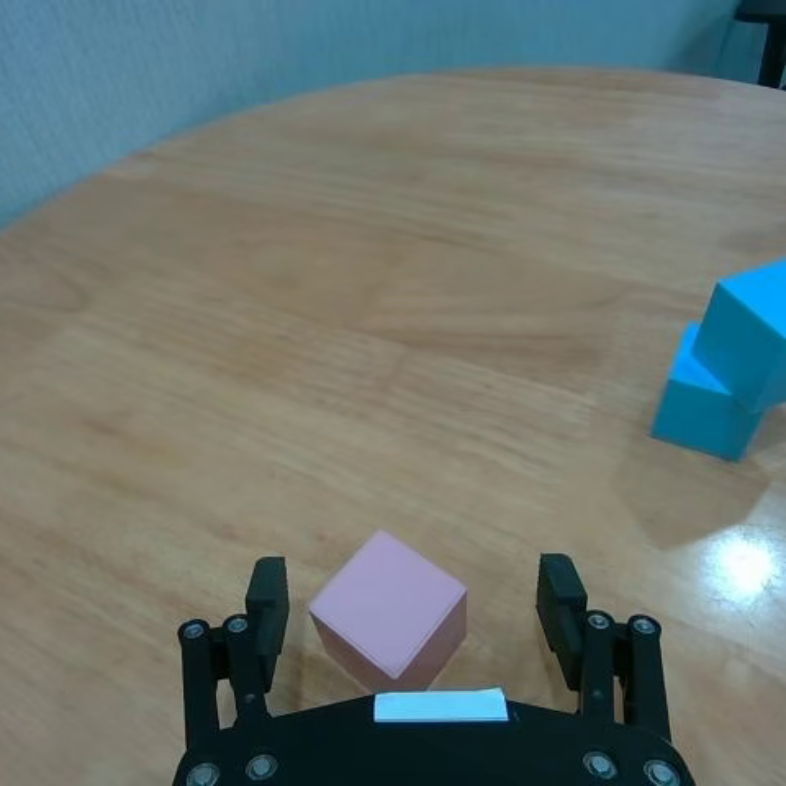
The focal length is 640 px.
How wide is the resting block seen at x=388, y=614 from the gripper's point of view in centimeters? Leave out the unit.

4.0

